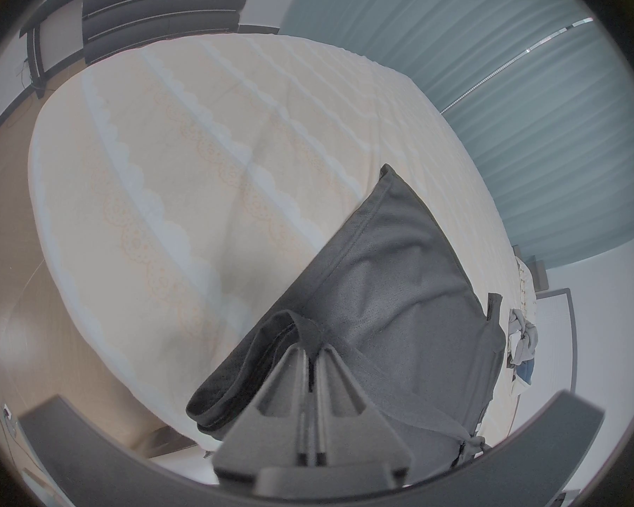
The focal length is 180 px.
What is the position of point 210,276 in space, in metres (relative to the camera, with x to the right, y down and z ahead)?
(-0.063, 0.014, 0.098)

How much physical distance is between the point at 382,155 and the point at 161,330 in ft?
0.96

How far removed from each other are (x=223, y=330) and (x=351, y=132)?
0.832ft

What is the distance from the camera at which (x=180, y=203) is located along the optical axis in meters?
0.10

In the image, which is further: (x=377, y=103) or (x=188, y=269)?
(x=377, y=103)

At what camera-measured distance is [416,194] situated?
223 mm

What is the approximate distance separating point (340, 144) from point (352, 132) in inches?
1.78

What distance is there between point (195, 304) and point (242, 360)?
4.2cm

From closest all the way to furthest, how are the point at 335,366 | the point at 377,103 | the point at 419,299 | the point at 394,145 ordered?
the point at 335,366, the point at 419,299, the point at 394,145, the point at 377,103

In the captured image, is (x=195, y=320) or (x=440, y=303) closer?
(x=195, y=320)

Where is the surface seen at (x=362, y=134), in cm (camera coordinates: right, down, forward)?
(6.4, -16.3, 22.1)

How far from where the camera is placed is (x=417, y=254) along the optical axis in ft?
0.63

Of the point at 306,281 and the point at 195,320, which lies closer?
the point at 195,320

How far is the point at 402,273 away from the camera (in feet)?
0.56

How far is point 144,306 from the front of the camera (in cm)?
7.5

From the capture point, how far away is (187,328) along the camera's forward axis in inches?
3.33

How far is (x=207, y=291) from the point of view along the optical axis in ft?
0.31

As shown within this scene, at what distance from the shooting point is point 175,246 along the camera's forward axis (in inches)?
3.58

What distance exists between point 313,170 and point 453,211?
32.6cm

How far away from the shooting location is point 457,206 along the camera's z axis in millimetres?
342

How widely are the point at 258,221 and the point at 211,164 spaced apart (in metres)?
0.06

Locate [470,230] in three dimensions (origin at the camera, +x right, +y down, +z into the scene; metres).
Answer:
(0.369, -0.055, 0.359)

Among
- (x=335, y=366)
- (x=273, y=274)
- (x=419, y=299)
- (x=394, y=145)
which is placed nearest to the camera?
(x=335, y=366)
